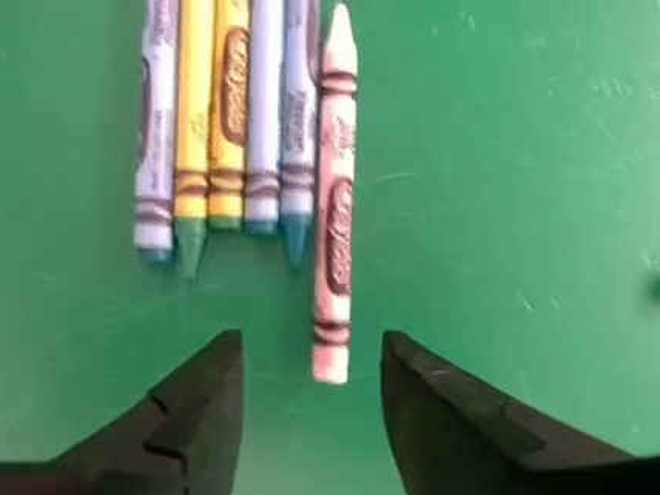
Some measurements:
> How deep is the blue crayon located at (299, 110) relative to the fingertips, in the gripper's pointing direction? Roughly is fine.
Approx. 3cm.
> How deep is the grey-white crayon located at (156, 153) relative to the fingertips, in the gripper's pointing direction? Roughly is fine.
Approx. 2cm.
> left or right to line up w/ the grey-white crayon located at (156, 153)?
That's left.
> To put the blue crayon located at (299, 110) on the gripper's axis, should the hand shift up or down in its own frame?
It's up.
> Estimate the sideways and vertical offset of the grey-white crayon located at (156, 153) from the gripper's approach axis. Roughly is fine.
Go 4cm left and 4cm up.
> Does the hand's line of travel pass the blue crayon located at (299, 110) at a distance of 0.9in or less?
Nope
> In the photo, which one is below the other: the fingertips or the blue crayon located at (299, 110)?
In the photo, the fingertips are below the blue crayon located at (299, 110).
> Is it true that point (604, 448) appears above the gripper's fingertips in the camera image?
Nope.
